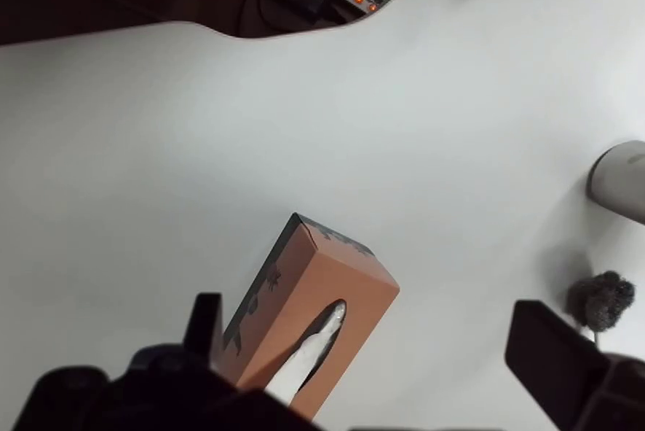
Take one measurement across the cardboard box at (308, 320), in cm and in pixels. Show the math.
Physical span ≈ 15.7 cm
Endpoints: (251, 286), (358, 350)
Span in pixels = √((358 - 251)² + (350 - 286)²) = 125 px
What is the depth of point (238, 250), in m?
0.688
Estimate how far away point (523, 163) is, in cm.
70.8
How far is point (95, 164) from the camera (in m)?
0.612
